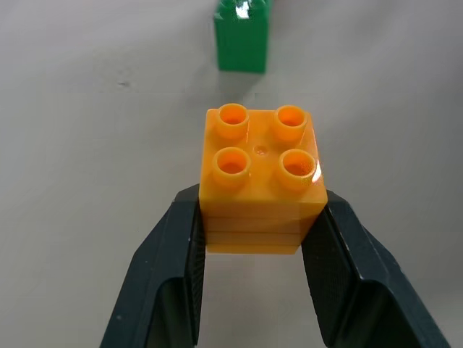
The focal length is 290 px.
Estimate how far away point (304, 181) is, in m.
0.071
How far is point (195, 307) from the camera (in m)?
0.067
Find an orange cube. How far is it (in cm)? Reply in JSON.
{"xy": [262, 191], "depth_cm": 7.3}
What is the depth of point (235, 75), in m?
0.192
